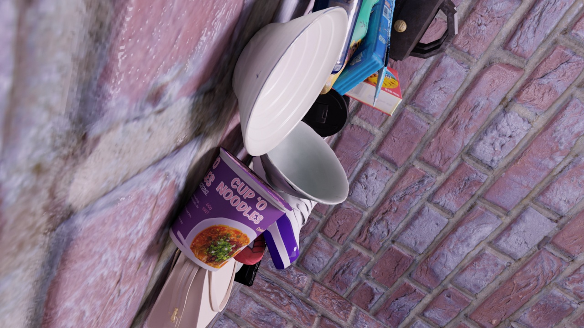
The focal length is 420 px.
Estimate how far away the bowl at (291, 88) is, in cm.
44.4
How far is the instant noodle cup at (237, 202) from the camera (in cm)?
52.7
